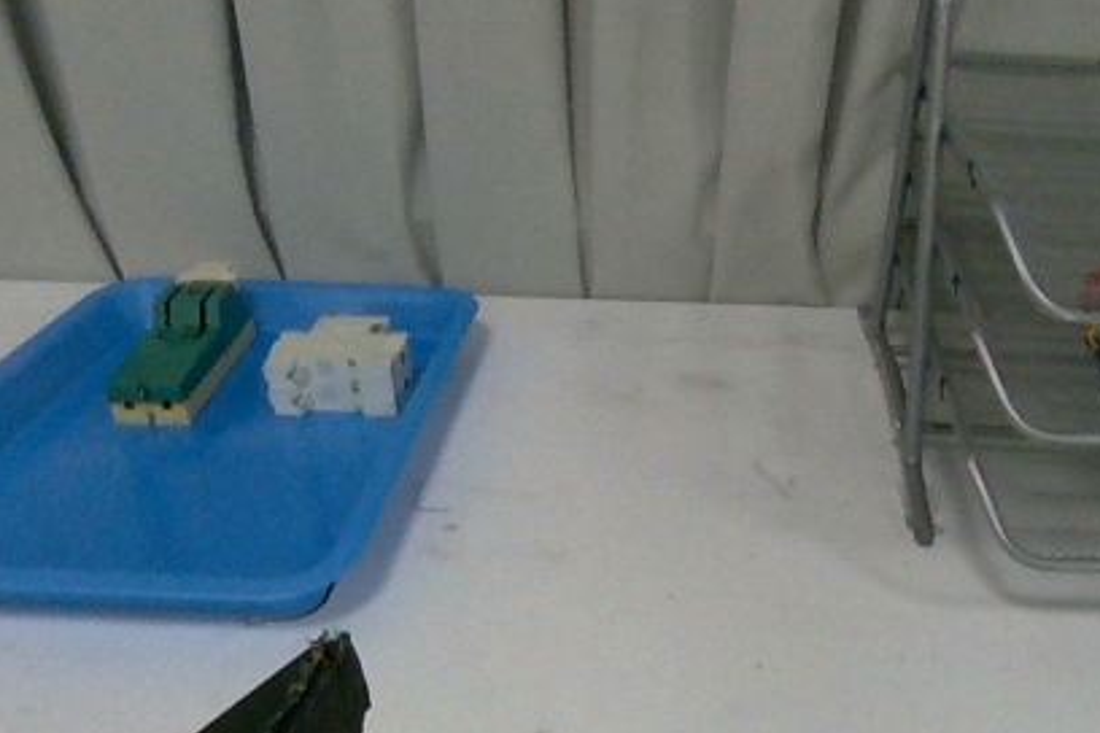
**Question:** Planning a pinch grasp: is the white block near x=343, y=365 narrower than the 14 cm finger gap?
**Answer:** yes

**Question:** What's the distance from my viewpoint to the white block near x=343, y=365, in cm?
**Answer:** 62.0 cm

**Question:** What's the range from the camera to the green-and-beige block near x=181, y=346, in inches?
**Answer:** 25.2 in

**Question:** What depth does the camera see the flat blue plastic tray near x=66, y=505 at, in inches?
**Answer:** 21.9 in

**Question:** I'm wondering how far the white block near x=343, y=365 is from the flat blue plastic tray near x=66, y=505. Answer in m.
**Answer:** 0.160 m

